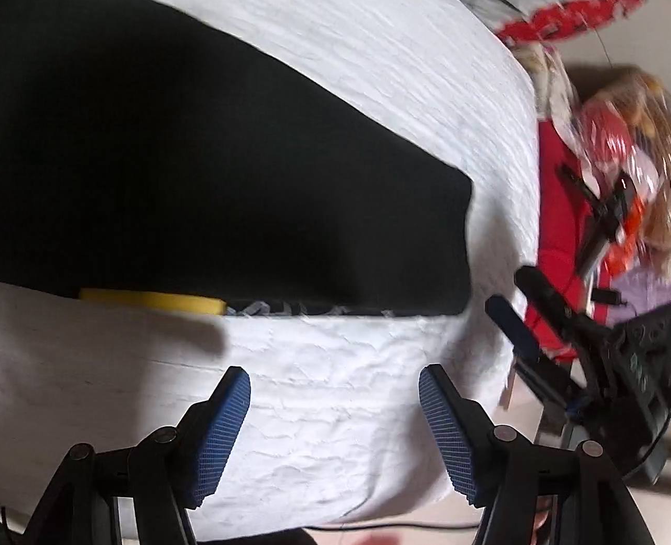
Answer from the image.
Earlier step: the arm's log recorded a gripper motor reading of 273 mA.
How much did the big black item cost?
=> I can't tell its price from the photo.
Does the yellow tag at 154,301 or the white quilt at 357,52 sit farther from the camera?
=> white quilt
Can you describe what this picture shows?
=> A large black item with a yellow strip along its edge lies on a white quilted surface, with gripper fingers at the bottom, another dark mechanical device at the right, and red fabric and plastic-wrapped things in the background.
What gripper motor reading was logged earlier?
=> The logged gripper motor reading was 273 mA.
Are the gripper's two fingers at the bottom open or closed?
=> They are open, with a wide gap between them.
